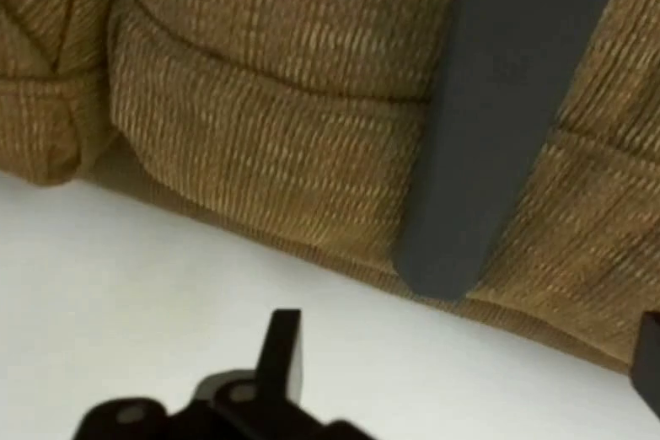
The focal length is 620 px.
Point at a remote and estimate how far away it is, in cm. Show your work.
Pixel: (496, 121)
Edge pixels: (431, 92), (546, 142)
Span in pixels = sqrt((546 - 431)**2 + (142 - 92)**2) = 125 px
Actual span ~ 4.8 cm
Distance = focal length * actual span / span in pixels = 620 * 4.8 / 125 = 23.8 cm
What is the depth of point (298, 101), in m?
0.247
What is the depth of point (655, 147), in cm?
24.1
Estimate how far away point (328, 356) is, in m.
0.400
